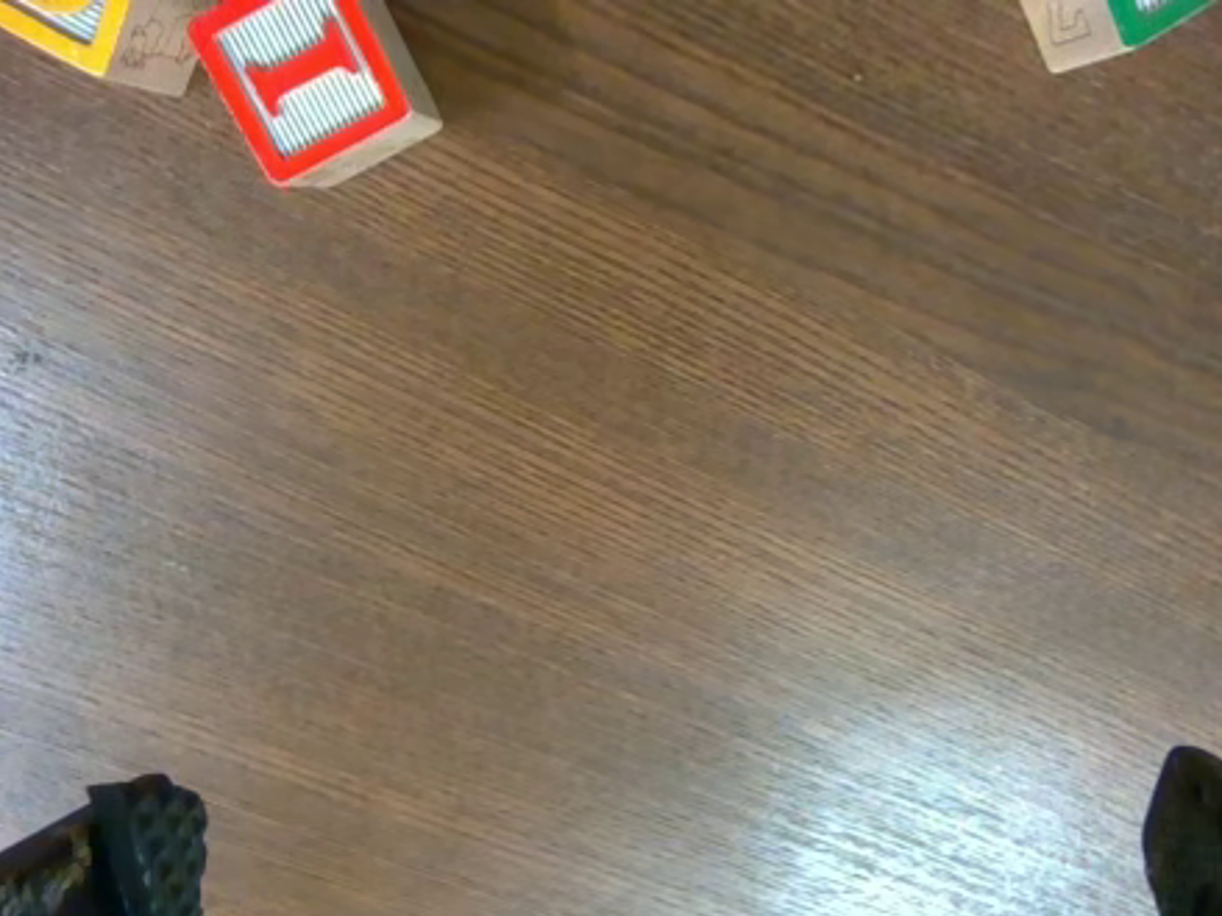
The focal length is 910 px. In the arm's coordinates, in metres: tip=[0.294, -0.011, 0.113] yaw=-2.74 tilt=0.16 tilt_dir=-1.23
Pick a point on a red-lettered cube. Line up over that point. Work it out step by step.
Red-lettered cube: pixel (315, 87)
Spot straight below the gripper: (639, 495)
Gap right in the picture: about -0.058 m
Gap up in the picture: about 0.083 m
Picture right, in the arm's axes = (cos(yaw), sin(yaw)) = (cos(-2.74), sin(-2.74)) = (-0.920, -0.391)
Picture up, in the arm's axes = (-sin(yaw), cos(yaw)) = (0.391, -0.920)
Move = gap right * picture right + gap up * picture up = -0.058 * (-0.920, -0.391) + 0.083 * (0.391, -0.920) = (0.086, -0.054) m
Goal = tip + move = (0.294, -0.011) + (0.086, -0.054) = (0.380, -0.065) m
Length of the move = sqrt(0.086^2 + (-0.054)^2) = 0.102 m
Lined up to begin with (within 0.02 m)? 0.102 >= 0.02, so no
